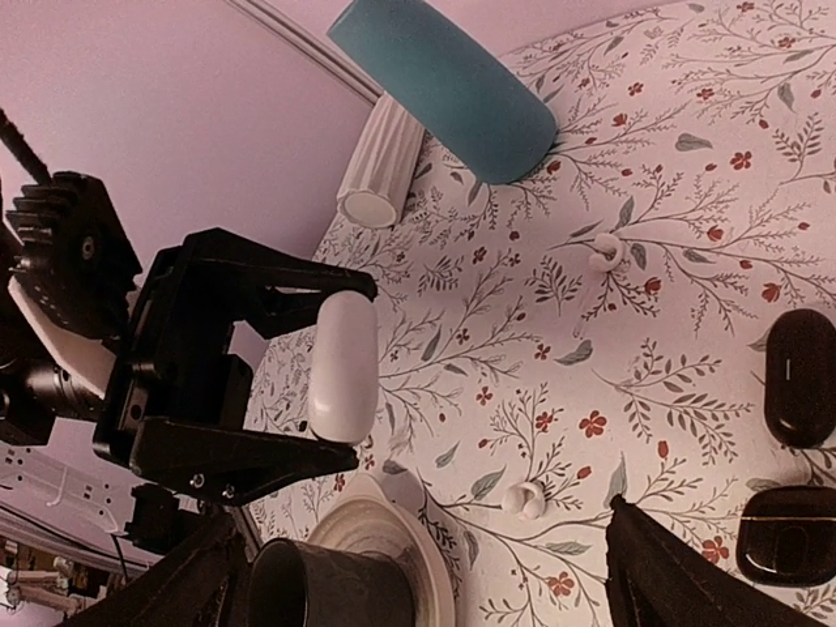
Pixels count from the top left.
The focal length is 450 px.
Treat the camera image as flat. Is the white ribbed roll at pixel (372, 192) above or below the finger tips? In the camera image, the white ribbed roll at pixel (372, 192) is above the finger tips.
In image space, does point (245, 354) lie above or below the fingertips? In the 2D image, point (245, 354) is above the fingertips.
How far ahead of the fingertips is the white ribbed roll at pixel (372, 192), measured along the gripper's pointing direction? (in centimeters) Estimated 44.3 cm.
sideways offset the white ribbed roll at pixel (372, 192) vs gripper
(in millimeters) I'd say 53 mm to the left.
